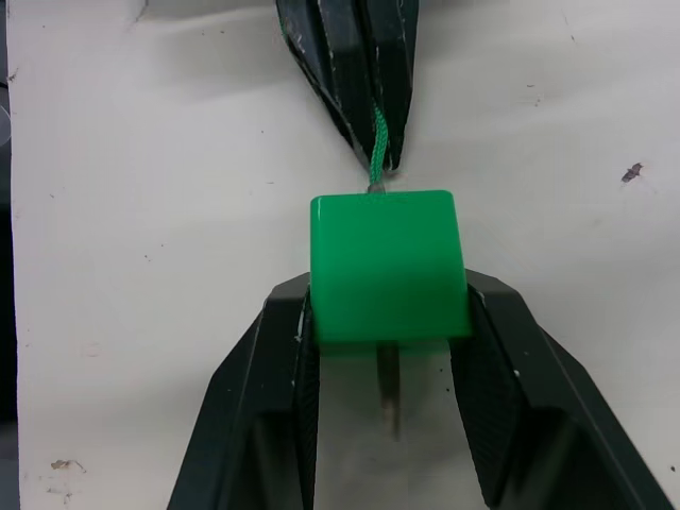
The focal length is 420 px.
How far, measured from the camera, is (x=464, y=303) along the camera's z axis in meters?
0.074

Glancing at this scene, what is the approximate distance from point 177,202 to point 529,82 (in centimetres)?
10.4

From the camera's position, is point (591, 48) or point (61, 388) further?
point (591, 48)

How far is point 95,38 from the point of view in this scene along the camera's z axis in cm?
12.8

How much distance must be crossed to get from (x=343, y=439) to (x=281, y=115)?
8.5cm

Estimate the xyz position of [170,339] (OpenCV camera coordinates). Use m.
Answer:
(-0.041, 0.021, 0.100)

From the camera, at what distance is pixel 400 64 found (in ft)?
0.328

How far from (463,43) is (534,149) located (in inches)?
1.55

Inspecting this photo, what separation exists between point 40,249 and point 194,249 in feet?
0.135

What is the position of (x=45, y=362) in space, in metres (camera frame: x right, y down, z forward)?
(-0.071, 0.027, 0.099)

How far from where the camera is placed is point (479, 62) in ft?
0.397

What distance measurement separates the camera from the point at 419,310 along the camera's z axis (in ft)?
0.239

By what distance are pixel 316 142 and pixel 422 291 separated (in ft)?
0.188

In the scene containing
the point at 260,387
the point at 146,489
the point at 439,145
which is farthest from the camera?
the point at 439,145

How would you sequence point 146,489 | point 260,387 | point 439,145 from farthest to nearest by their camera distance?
point 439,145, point 146,489, point 260,387

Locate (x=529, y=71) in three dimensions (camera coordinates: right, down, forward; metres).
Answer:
(0.055, -0.052, 0.120)

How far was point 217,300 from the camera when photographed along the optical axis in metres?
0.102

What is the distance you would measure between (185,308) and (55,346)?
3.2cm

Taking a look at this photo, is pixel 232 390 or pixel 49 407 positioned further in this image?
pixel 49 407

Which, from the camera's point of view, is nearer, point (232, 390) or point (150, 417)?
point (232, 390)

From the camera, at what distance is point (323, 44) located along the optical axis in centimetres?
9.8

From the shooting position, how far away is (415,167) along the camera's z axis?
0.361 feet

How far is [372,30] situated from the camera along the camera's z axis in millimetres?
97
